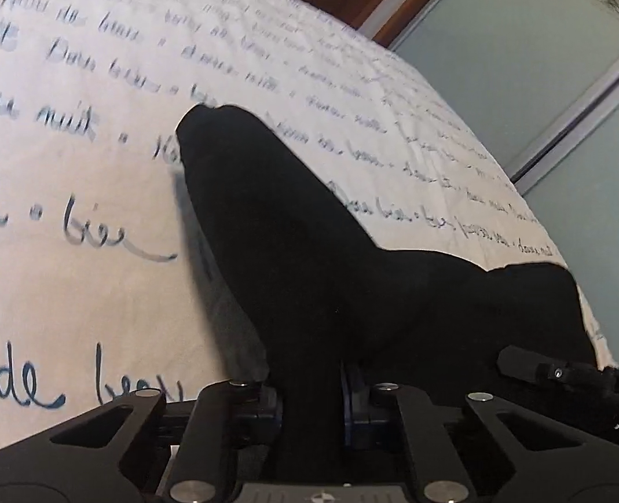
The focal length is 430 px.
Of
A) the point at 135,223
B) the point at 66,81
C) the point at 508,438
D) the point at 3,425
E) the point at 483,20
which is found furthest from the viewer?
the point at 483,20

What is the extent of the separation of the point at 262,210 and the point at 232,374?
0.07 meters

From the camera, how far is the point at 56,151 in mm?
165

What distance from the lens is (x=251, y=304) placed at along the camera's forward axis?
154 mm

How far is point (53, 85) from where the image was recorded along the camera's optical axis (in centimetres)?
18.7

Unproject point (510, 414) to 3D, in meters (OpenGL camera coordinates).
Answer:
(0.044, -0.036, -0.083)

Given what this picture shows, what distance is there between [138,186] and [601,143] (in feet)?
3.30

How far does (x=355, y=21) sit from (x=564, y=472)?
9.008ft

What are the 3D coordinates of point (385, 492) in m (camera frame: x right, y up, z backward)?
(0.012, -0.038, -0.060)

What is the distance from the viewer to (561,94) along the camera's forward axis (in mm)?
906

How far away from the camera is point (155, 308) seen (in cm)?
15.3

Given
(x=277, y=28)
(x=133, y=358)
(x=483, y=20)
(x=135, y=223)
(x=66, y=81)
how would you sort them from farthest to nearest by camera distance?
(x=483, y=20)
(x=277, y=28)
(x=66, y=81)
(x=135, y=223)
(x=133, y=358)

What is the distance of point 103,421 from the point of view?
8.3cm

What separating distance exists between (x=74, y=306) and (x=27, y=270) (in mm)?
22

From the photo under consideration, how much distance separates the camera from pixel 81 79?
8.02 inches

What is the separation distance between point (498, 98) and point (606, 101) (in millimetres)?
322

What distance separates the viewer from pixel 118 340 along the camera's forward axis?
0.445 ft

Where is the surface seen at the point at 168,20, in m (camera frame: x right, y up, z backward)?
(-0.119, 0.195, -0.313)

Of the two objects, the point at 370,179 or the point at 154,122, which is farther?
the point at 370,179

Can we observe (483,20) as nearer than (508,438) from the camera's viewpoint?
No

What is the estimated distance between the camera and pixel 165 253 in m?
0.17

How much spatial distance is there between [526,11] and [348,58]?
858 mm

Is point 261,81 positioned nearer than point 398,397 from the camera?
No
